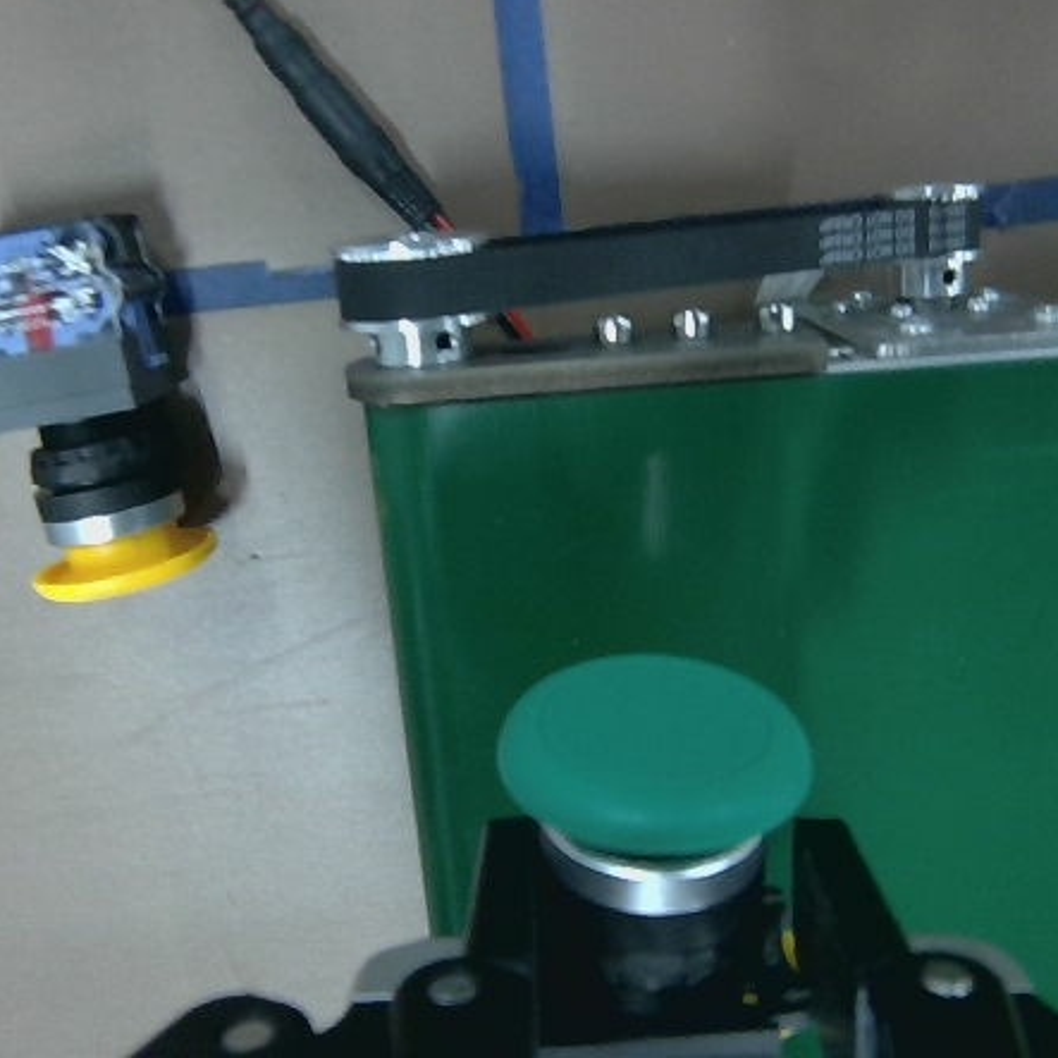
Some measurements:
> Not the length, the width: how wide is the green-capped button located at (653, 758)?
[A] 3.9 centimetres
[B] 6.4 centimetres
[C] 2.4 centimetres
A
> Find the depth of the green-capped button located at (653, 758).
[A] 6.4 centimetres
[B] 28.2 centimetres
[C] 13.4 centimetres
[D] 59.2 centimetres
C
